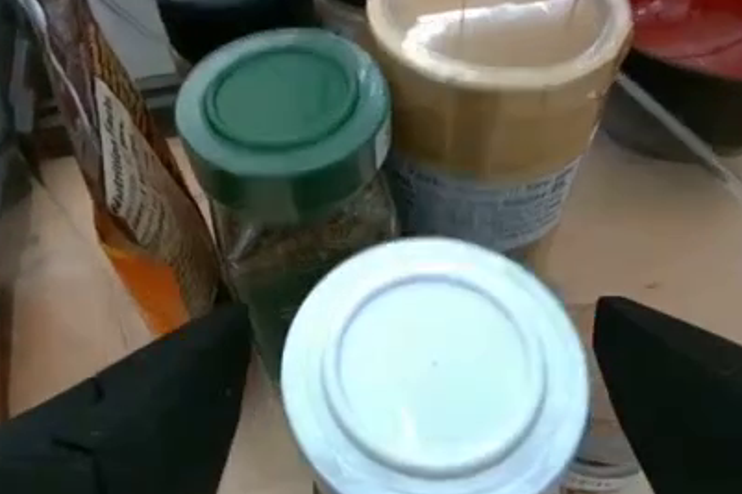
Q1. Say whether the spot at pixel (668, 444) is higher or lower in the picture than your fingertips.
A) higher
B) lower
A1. B

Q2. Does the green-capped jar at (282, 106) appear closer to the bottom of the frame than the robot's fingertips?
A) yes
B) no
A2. B

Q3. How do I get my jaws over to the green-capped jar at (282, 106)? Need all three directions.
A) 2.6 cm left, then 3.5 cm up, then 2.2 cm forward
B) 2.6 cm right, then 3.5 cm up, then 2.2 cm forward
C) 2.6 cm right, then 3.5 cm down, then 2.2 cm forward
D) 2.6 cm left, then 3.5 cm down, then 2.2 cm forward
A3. A

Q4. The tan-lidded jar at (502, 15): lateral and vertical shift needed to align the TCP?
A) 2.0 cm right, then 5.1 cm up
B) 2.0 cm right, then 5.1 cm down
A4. A

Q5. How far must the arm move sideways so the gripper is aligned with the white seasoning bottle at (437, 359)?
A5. 0.1 cm right

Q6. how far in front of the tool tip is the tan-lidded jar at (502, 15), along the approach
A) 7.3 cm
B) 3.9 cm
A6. B

